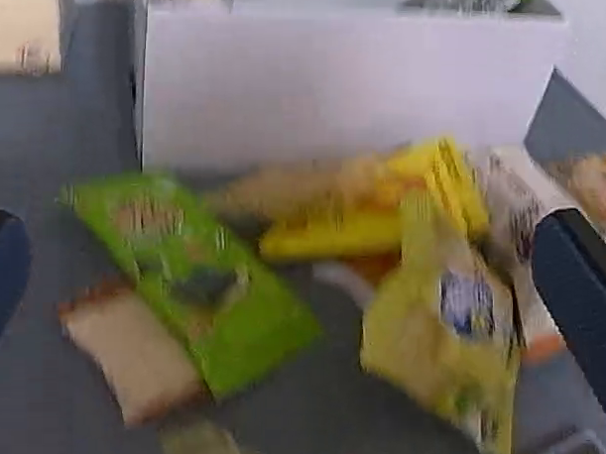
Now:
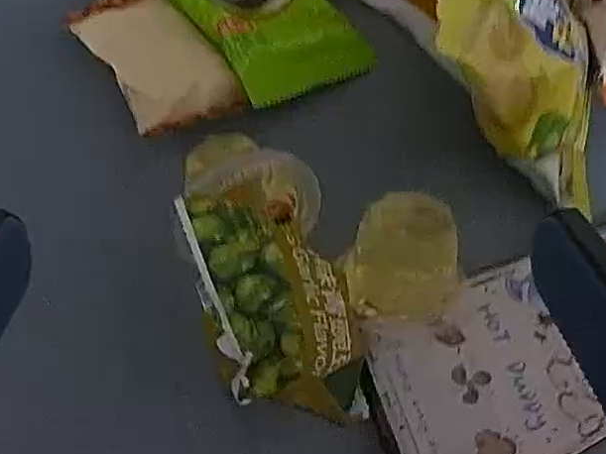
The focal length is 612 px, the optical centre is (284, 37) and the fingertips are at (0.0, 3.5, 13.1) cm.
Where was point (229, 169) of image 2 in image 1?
out of view
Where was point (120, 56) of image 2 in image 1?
[104, 349]
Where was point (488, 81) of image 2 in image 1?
[410, 380]
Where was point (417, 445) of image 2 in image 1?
out of view
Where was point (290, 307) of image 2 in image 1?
out of view
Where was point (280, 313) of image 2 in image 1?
out of view
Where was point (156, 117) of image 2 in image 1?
[137, 409]
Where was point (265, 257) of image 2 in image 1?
out of view
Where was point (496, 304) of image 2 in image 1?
out of view
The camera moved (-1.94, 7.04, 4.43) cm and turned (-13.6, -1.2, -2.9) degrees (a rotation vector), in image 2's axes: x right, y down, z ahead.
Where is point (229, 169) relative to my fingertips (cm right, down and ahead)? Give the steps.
Same point in image 1: out of view, so can't triangulate
Depth by eye ≈ 18.2 cm
Right of the camera = (x - centre x) · depth / focal length = (229 - 284) · 18.2 / 612 = -1.6 cm
Down from the camera = (y - centre y) · depth / focal length = (169 - 37) · 18.2 / 612 = 3.9 cm
Offset = (right, down, depth) - fingertips = (-1.6, 3.9, 18.2) - (0.0, 3.5, 13.1) = (-1.6, 0.4, 5.1) cm
Would closing now pinch that exact spot? no
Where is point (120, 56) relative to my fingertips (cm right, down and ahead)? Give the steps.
Same point in image 1: (104, 349)
Lens distortion: too large to triangulate
Depth by eye ≈ 22.4 cm
Right of the camera ≈ -6.2 cm
Down from the camera ≈ 0.7 cm
Offset = (right, down, depth) - fingertips = (-6.2, 0.7, 22.4) - (0.0, 3.5, 13.1) = (-6.2, -2.8, 9.3) cm
Would closing now pinch that exact spot? no
